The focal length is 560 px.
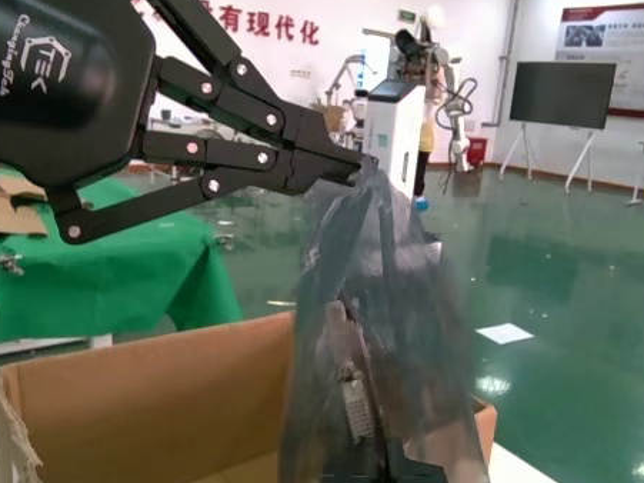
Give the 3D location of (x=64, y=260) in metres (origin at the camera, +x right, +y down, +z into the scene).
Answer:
(-0.556, 0.042, 1.235)

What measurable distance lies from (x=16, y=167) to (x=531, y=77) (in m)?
7.153

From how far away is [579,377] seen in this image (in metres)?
2.355

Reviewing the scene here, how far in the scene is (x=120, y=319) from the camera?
138.3cm

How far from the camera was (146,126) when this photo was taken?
21.2cm

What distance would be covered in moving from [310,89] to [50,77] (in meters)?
6.287

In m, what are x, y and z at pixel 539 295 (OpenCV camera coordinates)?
(1.299, 0.321, 3.280)

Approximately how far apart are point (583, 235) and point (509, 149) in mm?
2757

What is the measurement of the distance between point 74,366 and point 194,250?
0.952 meters

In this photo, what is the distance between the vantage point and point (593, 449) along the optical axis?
1888mm

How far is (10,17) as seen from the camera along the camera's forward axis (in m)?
0.185

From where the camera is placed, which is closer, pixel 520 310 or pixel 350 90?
pixel 520 310

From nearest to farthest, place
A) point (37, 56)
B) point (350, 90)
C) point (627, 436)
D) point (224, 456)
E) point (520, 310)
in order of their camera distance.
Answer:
point (37, 56)
point (224, 456)
point (627, 436)
point (520, 310)
point (350, 90)

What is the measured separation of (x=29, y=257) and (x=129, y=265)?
20.9 centimetres

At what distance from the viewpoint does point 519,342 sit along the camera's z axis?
2.661 m

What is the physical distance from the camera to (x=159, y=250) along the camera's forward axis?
53.26 inches

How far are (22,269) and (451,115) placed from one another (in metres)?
2.525

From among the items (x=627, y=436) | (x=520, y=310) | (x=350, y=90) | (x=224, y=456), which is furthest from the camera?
(x=350, y=90)

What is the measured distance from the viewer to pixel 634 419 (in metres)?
2.076

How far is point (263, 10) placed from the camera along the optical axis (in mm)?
5758

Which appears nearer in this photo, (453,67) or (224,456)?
(224,456)

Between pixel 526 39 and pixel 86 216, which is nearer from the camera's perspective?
pixel 86 216

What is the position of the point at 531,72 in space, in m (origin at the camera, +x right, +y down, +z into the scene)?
(2.508, -2.019, 6.562)
